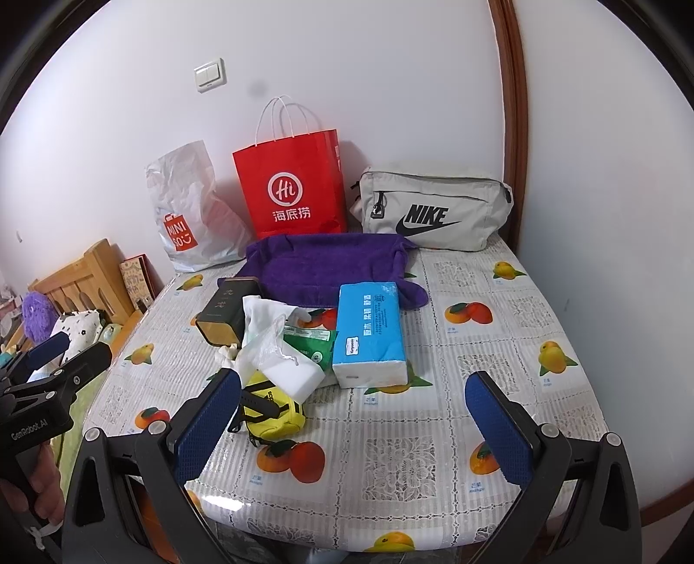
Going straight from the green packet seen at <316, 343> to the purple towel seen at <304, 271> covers 10 inches.
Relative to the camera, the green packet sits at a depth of 14 inches.
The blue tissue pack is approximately 3 inches in width.
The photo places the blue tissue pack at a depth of 12 inches.
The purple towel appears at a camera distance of 22 inches.
